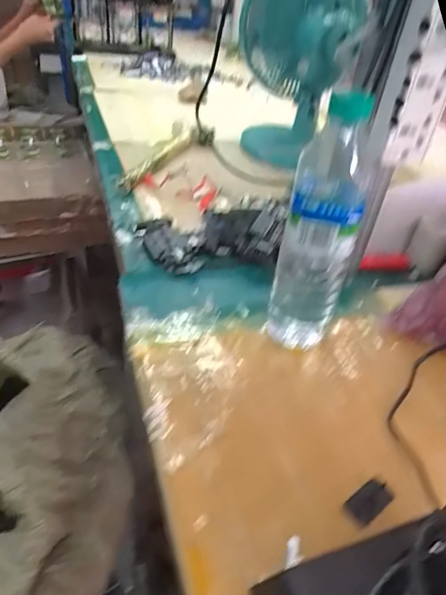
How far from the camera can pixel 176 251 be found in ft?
1.712

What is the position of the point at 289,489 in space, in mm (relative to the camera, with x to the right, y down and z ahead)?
(48, 138, 322)

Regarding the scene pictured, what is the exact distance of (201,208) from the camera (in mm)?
635

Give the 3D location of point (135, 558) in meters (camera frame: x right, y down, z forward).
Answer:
(-0.160, 0.480, 0.827)

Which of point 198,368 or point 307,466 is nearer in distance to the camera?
point 307,466

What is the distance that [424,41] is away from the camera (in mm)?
368

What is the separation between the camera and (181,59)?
1277 mm

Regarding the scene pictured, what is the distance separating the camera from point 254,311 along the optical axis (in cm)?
48.4

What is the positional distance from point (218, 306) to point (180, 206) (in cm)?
21.7

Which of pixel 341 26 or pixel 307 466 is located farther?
pixel 341 26

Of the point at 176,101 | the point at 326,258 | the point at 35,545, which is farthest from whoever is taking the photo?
the point at 176,101

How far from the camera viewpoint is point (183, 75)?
1.215 meters

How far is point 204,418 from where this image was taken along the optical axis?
1.184 feet

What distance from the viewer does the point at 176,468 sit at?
32.5 cm

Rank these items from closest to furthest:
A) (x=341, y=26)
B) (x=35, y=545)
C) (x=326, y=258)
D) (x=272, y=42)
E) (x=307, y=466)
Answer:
(x=307, y=466)
(x=326, y=258)
(x=35, y=545)
(x=341, y=26)
(x=272, y=42)

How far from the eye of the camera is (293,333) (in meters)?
0.445

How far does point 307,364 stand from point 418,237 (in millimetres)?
261

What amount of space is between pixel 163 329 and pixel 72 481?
0.226 m

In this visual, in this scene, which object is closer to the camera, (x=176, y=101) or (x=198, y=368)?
(x=198, y=368)

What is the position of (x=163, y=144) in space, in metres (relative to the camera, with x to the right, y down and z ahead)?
(-0.102, -0.263, 0.769)

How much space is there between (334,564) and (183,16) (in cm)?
230.0

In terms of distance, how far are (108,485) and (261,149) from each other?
0.649 metres

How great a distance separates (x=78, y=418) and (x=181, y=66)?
1.072 metres
